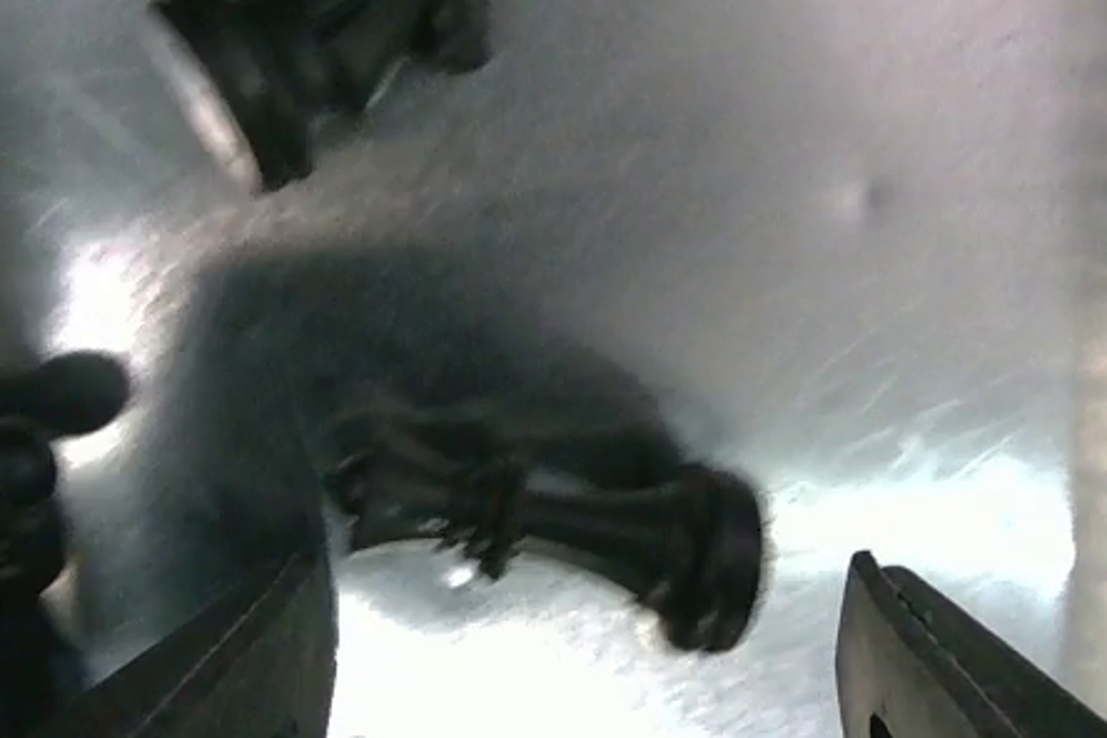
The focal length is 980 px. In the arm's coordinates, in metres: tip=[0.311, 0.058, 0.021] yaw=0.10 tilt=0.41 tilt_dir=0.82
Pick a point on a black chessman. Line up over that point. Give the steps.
Black chessman: at (557, 522)
Spot straight below the gripper: (551, 554)
Gap right in the image ≈ -0.003 m
Gap up in the image ≈ 0.009 m
Image right, in the arm's axes = (cos(yaw), sin(yaw)) = (cos(0.10), sin(0.10)) = (0.995, 0.100)
Image up, in the arm's axes = (-sin(yaw), cos(yaw)) = (-0.100, 0.995)
Move = gap right * image right + gap up * image up = -0.003 * (0.995, 0.100) + 0.009 * (-0.100, 0.995) = (-0.004, 0.009) m
Goal = tip + move = (0.311, 0.058) + (-0.004, 0.009) = (0.307, 0.067) m
Length of the move = sqrt((-0.004)^2 + 0.009^2) = 0.010 m
Lined up already (within 0.02 m)? 0.010 < 0.02, so yes
